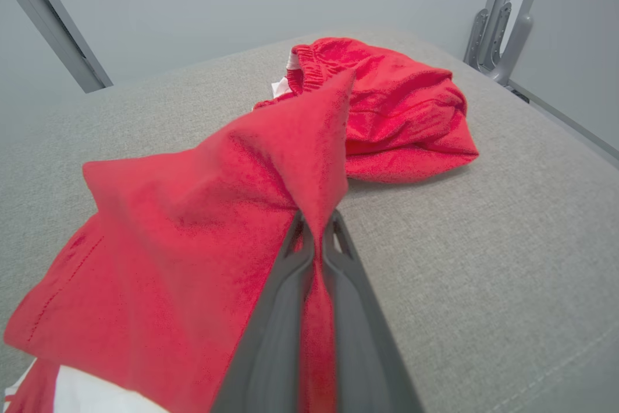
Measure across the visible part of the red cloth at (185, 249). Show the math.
True size ≈ 30.1 cm
Opposite edges: (64, 364), (395, 52)
Size in the image = √((395 − 64)² + (364 − 52)²) = 455 px
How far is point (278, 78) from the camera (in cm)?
33.1
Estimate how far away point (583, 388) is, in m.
0.140
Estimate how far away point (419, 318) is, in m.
0.168
